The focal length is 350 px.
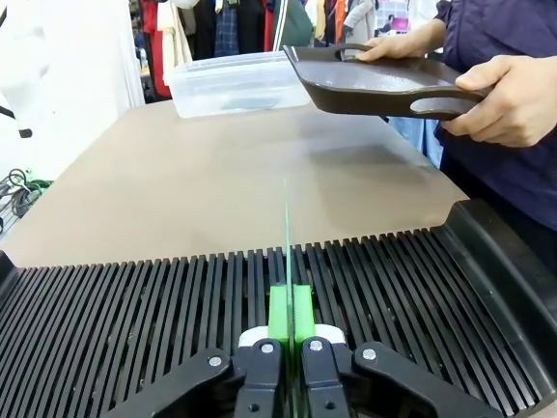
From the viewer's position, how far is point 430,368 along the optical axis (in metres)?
0.175

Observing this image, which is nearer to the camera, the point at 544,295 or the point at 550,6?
the point at 544,295

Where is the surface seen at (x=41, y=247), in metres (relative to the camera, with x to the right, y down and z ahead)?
(-0.278, 0.045, 0.340)

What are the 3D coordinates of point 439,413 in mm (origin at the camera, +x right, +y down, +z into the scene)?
(43, 56, 76)

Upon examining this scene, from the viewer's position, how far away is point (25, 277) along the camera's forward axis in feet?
0.863

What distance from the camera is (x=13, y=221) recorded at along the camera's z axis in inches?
26.06

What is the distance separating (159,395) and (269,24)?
1851mm

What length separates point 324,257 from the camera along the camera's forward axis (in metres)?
0.278

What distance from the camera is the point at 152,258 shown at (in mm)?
312

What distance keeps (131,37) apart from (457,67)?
6.803 feet

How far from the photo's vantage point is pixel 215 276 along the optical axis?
25.6 centimetres

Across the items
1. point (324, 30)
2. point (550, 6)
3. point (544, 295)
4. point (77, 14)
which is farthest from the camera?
point (324, 30)

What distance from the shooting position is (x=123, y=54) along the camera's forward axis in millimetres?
1798

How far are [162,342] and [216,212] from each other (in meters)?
0.189

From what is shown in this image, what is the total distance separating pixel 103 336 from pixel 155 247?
13.0cm

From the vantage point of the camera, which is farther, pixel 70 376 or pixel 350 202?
pixel 350 202

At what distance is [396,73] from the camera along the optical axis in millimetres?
498

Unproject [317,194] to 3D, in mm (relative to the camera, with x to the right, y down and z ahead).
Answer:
(44, -16, 393)

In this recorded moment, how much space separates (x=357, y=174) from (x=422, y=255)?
0.614 feet

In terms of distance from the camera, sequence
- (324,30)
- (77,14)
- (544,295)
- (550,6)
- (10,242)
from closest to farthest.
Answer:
(544,295) < (550,6) < (10,242) < (77,14) < (324,30)

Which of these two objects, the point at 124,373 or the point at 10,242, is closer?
the point at 124,373

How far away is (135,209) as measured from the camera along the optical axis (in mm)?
400

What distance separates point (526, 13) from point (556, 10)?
4.3 centimetres
